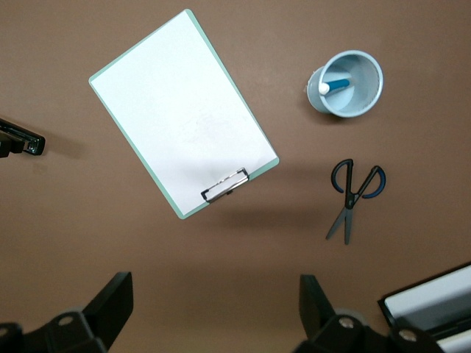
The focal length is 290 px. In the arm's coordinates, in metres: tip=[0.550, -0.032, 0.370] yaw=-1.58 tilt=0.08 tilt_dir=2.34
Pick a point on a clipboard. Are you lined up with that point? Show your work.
Clipboard: pixel (169, 93)
Spot straight below the gripper: (241, 175)
Offset right in the image: about -0.125 m
Offset up in the image: about 0.149 m
Image right, in the arm's axes = (cos(yaw), sin(yaw)) = (cos(-1.58), sin(-1.58)) = (-0.009, -1.000)
Image up, in the arm's axes = (-sin(yaw), cos(yaw)) = (1.000, -0.009)
Move = offset right * image right + offset up * image up = -0.125 * (-0.009, -1.000) + 0.149 * (1.000, -0.009) = (0.150, 0.124) m
Target = tip + move = (0.550, -0.032) + (0.150, 0.124) = (0.700, 0.092) m
Distance to move = sqrt(0.150^2 + 0.124^2) = 0.195 m
Lined up (within 0.02 m)? 0.195 >= 0.02, so no
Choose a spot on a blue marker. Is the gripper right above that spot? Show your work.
Blue marker: pixel (326, 87)
Spot straight below the gripper: (241, 175)
Offset right in the image: about 0.121 m
Offset up in the image: about 0.138 m
Image right, in the arm's axes = (cos(yaw), sin(yaw)) = (cos(-1.58), sin(-1.58)) = (-0.009, -1.000)
Image up, in the arm's axes = (-sin(yaw), cos(yaw)) = (1.000, -0.009)
Move = offset right * image right + offset up * image up = 0.121 * (-0.009, -1.000) + 0.138 * (1.000, -0.009) = (0.137, -0.122) m
Target = tip + move = (0.550, -0.032) + (0.137, -0.122) = (0.687, -0.154) m
Distance to move = sqrt(0.137^2 + (-0.122)^2) = 0.183 m
Lined up (within 0.02 m)? 0.183 >= 0.02, so no
